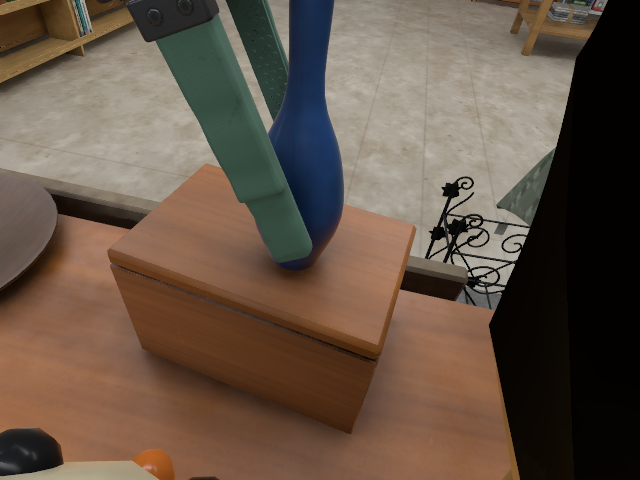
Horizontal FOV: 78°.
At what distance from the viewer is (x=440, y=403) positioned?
29.7 cm

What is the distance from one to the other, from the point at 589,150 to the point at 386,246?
9.56 inches

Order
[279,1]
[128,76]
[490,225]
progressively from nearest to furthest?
1. [490,225]
2. [128,76]
3. [279,1]

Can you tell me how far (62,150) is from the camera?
1.671 metres

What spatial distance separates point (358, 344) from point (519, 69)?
11.174 ft

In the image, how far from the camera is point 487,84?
8.815 ft

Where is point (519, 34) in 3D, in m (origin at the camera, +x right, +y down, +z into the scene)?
(1.858, -1.914, 3.708)

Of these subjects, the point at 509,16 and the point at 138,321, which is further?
the point at 509,16

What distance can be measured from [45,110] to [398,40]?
255.9 cm

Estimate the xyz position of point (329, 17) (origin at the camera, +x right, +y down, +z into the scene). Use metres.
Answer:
(0.004, -0.085, 0.153)

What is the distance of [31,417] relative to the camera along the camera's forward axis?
0.865 feet

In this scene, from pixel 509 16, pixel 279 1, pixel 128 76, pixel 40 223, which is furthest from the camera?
pixel 509 16

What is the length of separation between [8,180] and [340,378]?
1.335 feet

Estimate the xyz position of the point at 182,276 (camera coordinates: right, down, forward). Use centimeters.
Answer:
(-7.8, 2.1, 22.5)

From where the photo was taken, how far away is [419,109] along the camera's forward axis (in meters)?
2.295

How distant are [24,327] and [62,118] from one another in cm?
193.5

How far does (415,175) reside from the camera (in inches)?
70.05

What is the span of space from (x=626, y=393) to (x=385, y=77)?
283.0cm

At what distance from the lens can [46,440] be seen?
75 mm

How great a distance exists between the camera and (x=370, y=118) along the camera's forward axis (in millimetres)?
2153

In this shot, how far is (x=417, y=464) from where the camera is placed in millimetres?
264

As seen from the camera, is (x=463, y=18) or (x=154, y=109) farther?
(x=463, y=18)

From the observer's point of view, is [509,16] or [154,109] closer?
[154,109]
